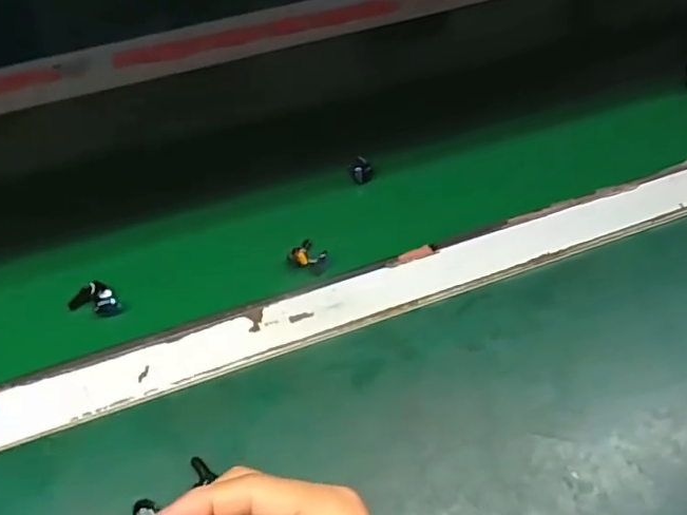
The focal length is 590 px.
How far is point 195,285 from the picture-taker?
49.9 centimetres

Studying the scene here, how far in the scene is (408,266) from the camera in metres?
0.462

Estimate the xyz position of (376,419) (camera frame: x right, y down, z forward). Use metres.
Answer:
(0.021, 0.104, 0.380)

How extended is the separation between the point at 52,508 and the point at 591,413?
341mm

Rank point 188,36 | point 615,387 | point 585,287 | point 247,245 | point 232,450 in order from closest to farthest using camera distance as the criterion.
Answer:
point 232,450 < point 615,387 < point 585,287 < point 247,245 < point 188,36

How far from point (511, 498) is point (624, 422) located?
0.096m

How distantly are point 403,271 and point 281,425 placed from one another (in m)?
0.152

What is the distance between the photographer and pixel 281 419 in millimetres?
384

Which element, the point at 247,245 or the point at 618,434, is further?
the point at 247,245

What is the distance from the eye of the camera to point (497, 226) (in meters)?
0.486

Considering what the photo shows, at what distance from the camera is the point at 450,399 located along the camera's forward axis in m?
0.391

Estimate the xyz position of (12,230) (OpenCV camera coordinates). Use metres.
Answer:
(-0.729, -0.059, 1.262)

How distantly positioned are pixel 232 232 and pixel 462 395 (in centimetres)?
23.9

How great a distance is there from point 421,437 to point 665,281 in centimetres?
23.1

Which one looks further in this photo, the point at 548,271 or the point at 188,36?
the point at 188,36

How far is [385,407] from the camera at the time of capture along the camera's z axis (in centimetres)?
38.4

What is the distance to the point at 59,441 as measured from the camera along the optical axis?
14.43 inches

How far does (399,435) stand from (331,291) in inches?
4.67

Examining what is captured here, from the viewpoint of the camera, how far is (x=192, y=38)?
2.162 ft

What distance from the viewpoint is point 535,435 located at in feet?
1.267

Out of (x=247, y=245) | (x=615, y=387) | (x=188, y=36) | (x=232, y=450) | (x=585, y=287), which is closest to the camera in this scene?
(x=232, y=450)

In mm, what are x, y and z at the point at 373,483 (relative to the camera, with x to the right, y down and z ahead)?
(18, 137, 359)

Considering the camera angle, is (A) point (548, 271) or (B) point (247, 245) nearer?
(A) point (548, 271)
